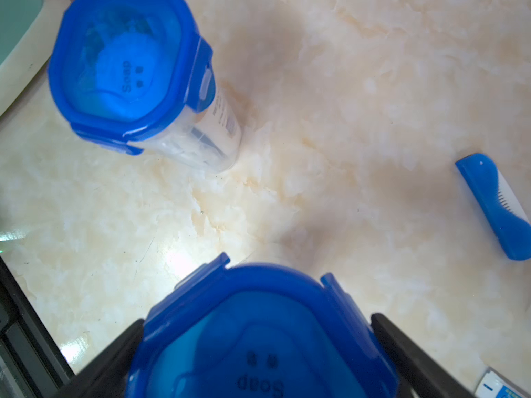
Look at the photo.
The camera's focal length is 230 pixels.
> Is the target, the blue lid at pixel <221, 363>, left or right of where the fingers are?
left
